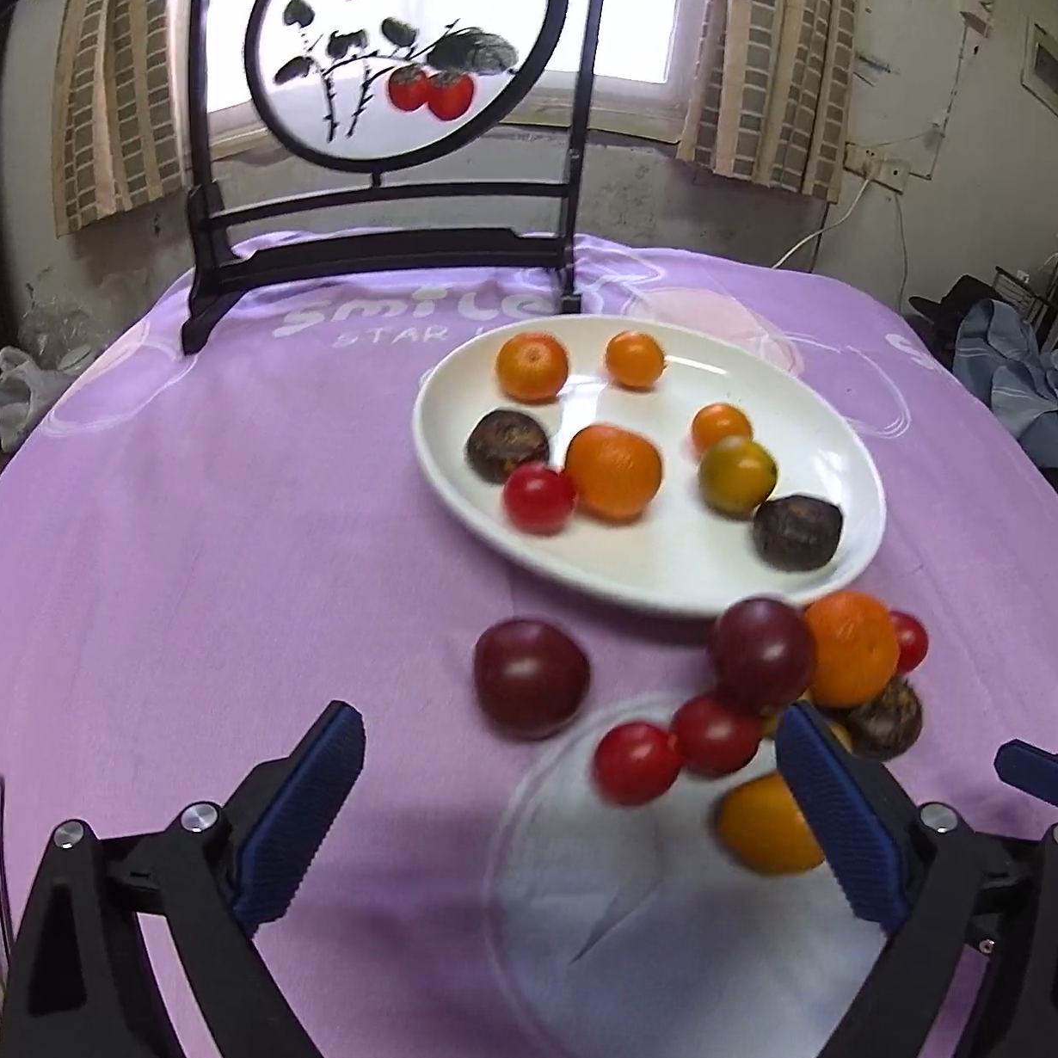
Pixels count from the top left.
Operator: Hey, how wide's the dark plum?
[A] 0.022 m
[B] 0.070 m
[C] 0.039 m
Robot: C
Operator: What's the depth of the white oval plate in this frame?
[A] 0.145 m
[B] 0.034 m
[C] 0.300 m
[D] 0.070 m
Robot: C
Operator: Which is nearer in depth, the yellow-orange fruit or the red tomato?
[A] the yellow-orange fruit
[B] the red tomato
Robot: A
